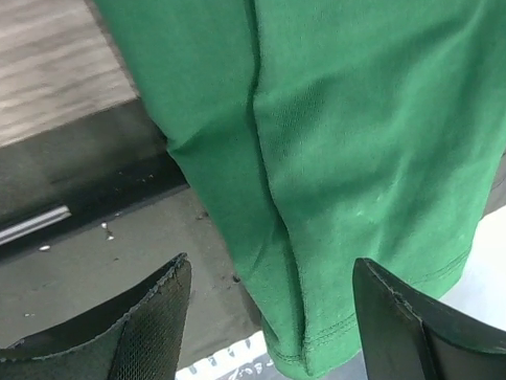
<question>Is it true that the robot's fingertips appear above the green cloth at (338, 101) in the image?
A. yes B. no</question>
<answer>B</answer>
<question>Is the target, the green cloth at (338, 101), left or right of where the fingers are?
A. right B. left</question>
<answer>A</answer>
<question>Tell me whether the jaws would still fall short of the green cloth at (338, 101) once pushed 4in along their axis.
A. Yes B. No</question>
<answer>B</answer>
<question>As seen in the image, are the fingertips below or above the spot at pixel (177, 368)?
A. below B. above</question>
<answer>B</answer>
